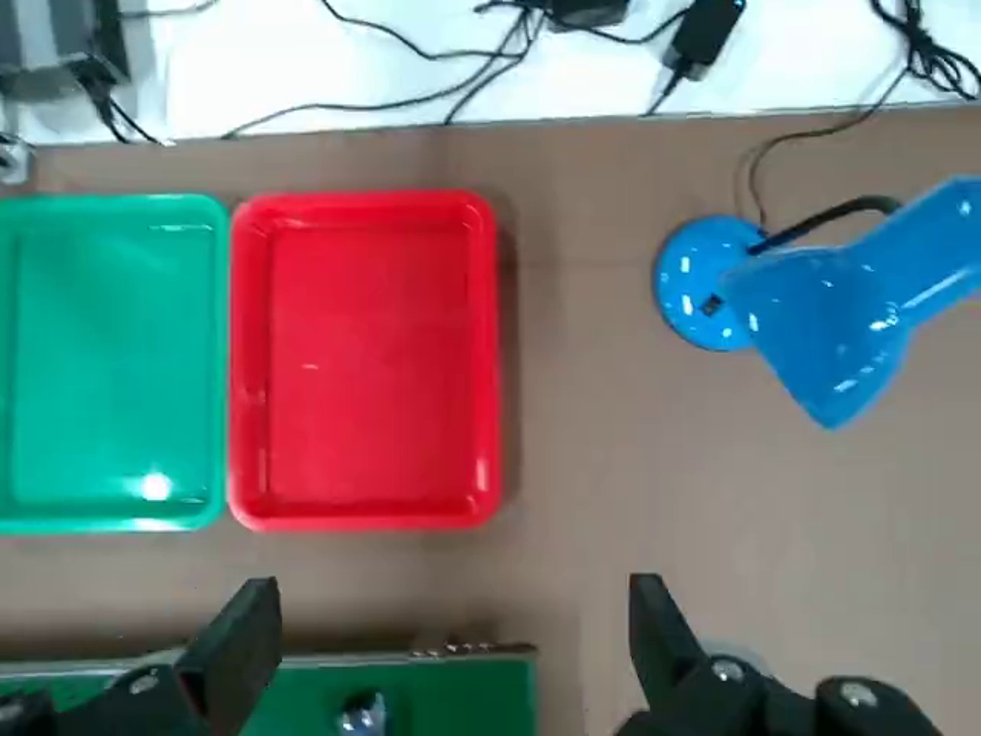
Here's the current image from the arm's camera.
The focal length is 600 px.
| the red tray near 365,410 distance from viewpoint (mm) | 603 |
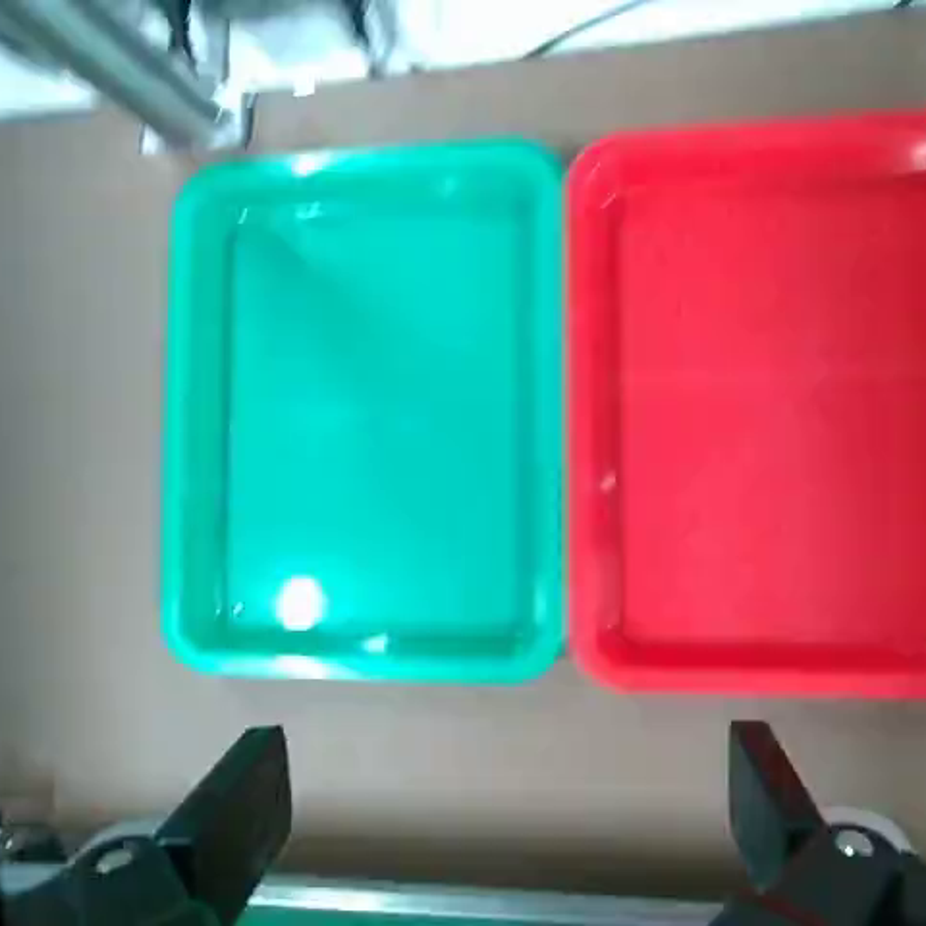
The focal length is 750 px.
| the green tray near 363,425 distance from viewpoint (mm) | 493 |
